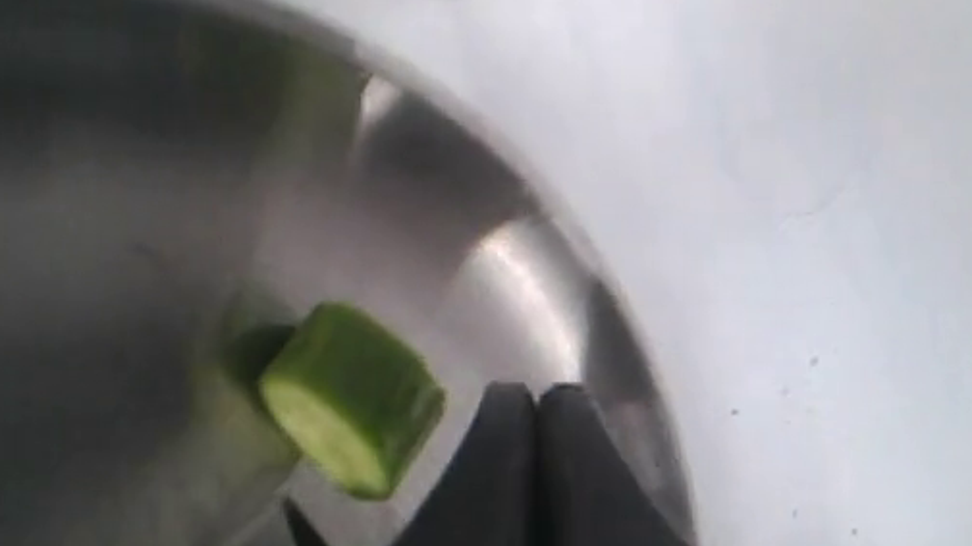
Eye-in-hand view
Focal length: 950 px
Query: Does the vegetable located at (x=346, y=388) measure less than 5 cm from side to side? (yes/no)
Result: yes
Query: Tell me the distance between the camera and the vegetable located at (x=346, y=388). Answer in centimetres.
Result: 13.9
